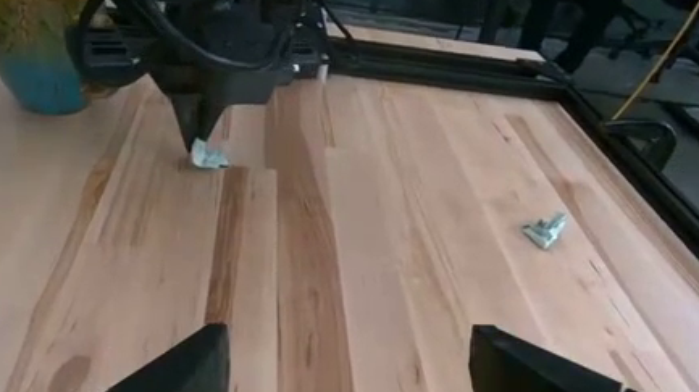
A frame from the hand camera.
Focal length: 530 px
Aiming the tool tip at the mug @ x=37, y=28 without moving forward requires 0.217 meters left and 0.079 meters up.
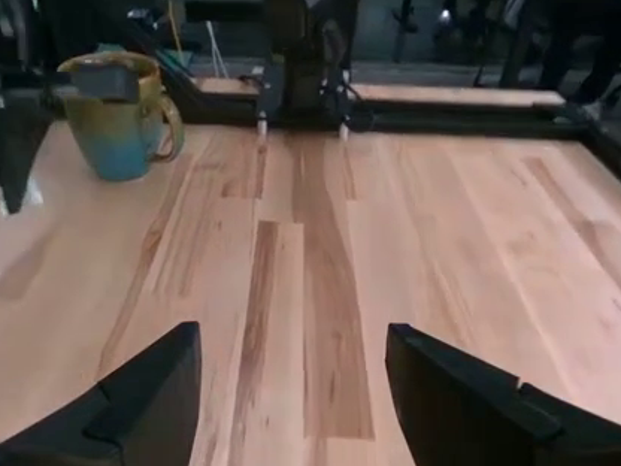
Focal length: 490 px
Aiming the tool tip at the mug @ x=118, y=115 without moving forward requires 0.141 meters left and 0.022 meters up.
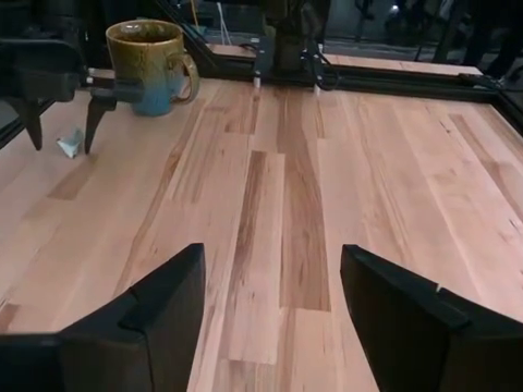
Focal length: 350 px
Aiming the tool tip at the brown mug @ x=145, y=65 without moving forward requires 0.138 meters left and 0.055 meters up.
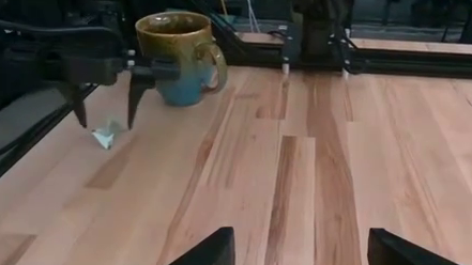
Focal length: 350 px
Aiming the tool tip at the mug without moving forward requires 0.137 meters left and 0.054 meters up.
